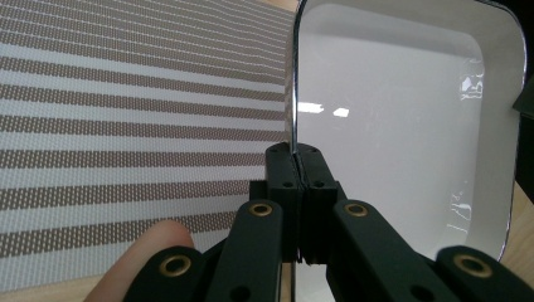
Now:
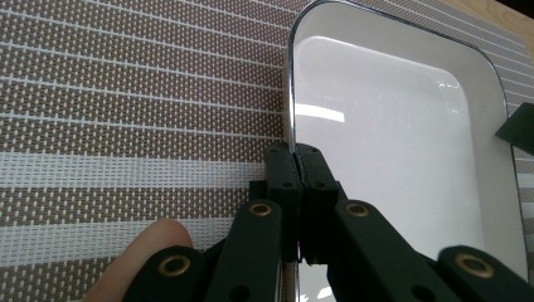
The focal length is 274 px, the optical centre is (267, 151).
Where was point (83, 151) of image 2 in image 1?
[68, 52]
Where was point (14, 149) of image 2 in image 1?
[34, 46]
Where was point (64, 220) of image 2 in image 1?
[60, 75]
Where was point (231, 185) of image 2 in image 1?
[150, 75]
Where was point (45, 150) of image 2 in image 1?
[49, 49]
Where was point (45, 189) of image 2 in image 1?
[50, 63]
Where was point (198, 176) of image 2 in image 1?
[131, 69]
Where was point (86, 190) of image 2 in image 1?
[70, 66]
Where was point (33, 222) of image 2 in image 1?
[44, 73]
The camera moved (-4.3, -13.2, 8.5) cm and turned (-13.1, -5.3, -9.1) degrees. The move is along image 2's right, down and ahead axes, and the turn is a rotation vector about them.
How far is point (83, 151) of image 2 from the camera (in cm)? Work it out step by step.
Same point in image 1: (68, 52)
Lens distortion: small
With the camera's turn undone = (68, 52) rotated by (13.1, 5.3, 9.1) degrees = (106, -49)
Parallax in y = -49 − 151 = -200 px
Pixels from centre = -49 − 151 = -200 px
Depth = (focal length × move down − pixels from centre × move ahead) ÷ parallax = (274 × (-13.2) − (-200) × 8.5) ÷ (-200) = (-3616.8 − (-1700)) ÷ (-200) = -1916.8 ÷ (-200) = 9.6 cm
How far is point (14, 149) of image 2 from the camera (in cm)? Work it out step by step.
Same point in image 1: (34, 46)
Lens distortion: small
With the camera's turn undone = (34, 46) rotated by (13.1, 5.3, 9.1) degrees = (72, -61)
Parallax in y = -61 − 149 = -210 px
Pixels from centre = -61 − 151 = -212 px
Depth = (focal length × move down − pixels from centre × move ahead) ÷ parallax = (274 × (-13.2) − (-212) × 8.5) ÷ (-210) = (-3616.8 − (-1802)) ÷ (-210) = -1814.8 ÷ (-210) = 8.6 cm
